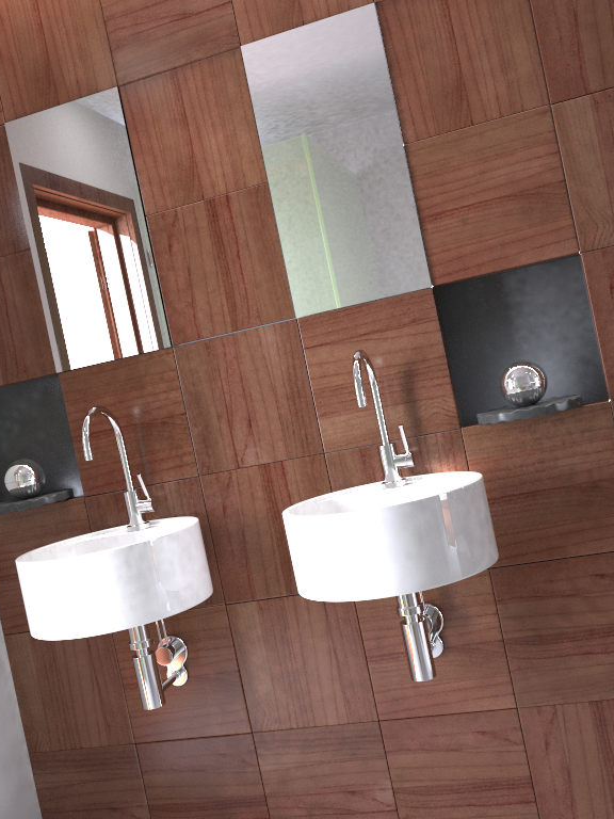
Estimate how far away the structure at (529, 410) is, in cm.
204.8
